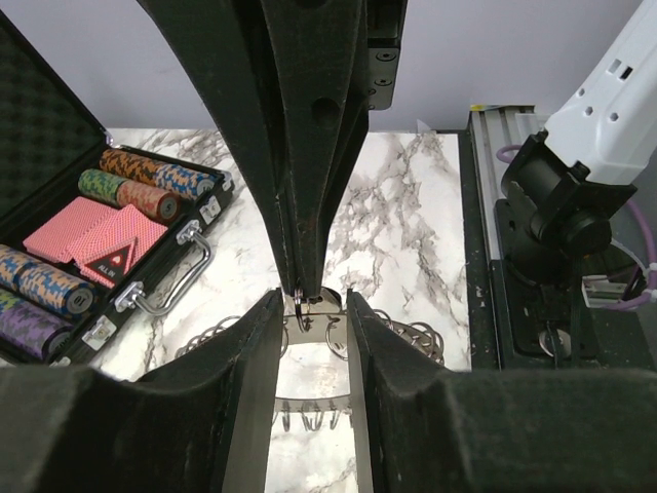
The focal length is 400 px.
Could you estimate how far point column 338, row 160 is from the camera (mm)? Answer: It's about 143 mm away.
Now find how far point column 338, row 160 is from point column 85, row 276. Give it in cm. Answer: About 41.0 cm apart.
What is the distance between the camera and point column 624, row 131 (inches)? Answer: Around 10.6 in.
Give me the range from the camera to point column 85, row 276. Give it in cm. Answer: It's about 44.1 cm away.
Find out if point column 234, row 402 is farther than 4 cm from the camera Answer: Yes
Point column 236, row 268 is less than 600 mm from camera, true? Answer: Yes
